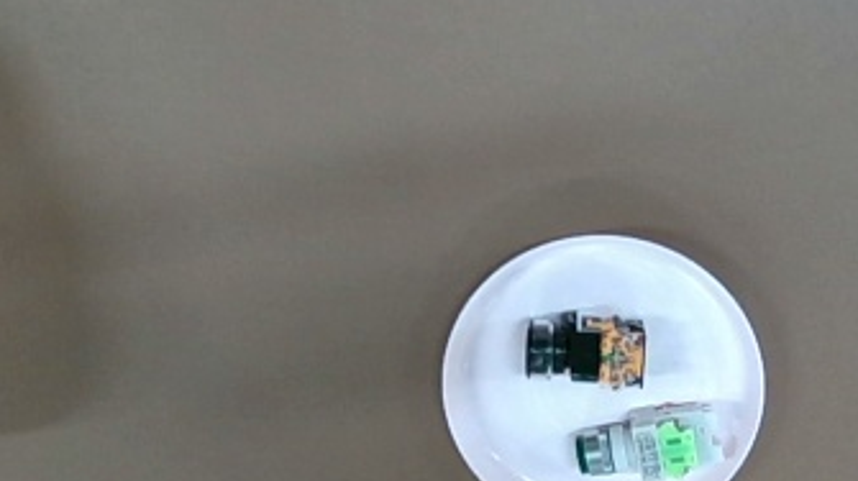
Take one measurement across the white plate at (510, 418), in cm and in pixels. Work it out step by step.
Physical size ≈ 18.3 cm
Edges: (444, 385), (761, 385)
Apparent size = 761 - 444 = 317 px
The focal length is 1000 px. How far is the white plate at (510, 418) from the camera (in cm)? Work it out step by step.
Depth = focal length · physical size / apparent size = 1000 · 18.3 / 317 = 57.7 cm
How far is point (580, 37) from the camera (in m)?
0.53
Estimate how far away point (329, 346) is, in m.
0.60
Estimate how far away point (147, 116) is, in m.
0.56
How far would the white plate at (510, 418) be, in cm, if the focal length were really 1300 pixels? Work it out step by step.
Depth = focal length · physical size / apparent size = 1300 · 18.3 / 317 = 75.0 cm
